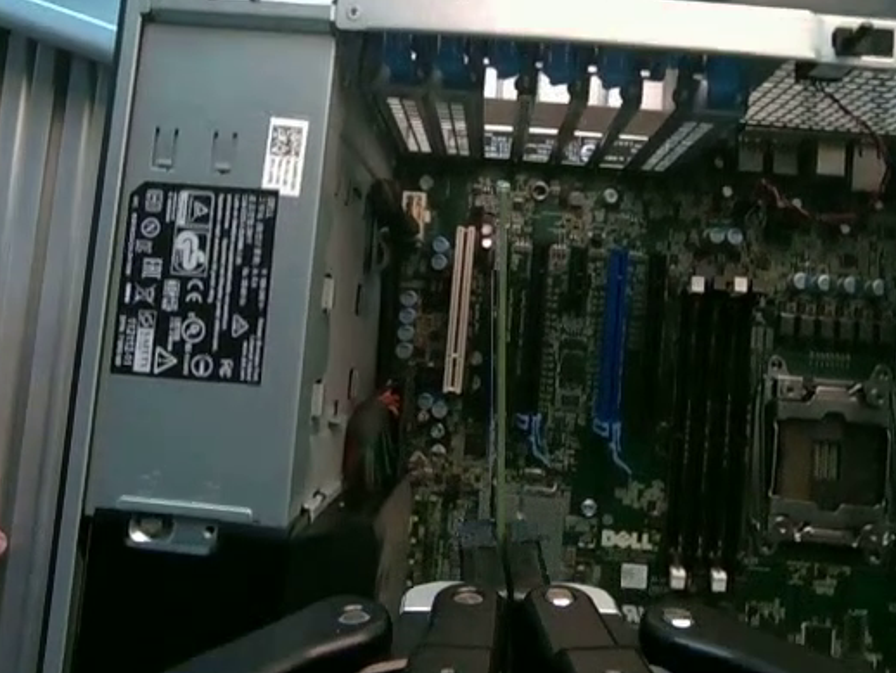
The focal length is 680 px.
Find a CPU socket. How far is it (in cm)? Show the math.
Position in the image: (827, 478)
Endpoints: (823, 544), (839, 379)
Apparent size = √((839 − 823)² + (544 − 379)²) = 166 px
Real size ≈ 8.5 cm
Depth = focal length × real size / apparent size = 680 × 8.5 / 166 = 34.8 cm
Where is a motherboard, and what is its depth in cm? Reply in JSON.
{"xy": [716, 378], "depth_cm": 35.6}
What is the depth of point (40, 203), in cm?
39.2
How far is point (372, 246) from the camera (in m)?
0.330
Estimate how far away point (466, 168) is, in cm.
37.1
